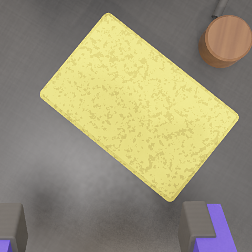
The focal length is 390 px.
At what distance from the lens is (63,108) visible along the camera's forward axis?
0.665 feet

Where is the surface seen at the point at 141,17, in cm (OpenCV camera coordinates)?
(1.0, -6.8, 24.3)

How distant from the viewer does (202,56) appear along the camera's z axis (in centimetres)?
23.8

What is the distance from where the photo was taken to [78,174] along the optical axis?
0.773 feet

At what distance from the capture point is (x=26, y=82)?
0.238 m

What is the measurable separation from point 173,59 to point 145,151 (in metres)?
0.070

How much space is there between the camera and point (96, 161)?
23.6 cm

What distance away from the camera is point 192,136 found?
0.669 feet

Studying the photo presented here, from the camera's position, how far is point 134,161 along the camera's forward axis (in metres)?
0.202

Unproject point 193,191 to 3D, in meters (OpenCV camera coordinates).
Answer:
(0.041, 0.040, 0.237)

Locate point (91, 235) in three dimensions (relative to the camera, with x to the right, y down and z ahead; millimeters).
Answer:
(-21, 66, 234)

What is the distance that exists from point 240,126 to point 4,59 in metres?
0.152

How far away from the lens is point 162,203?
9.30 inches

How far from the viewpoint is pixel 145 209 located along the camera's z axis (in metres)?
0.236

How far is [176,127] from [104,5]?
0.095 meters
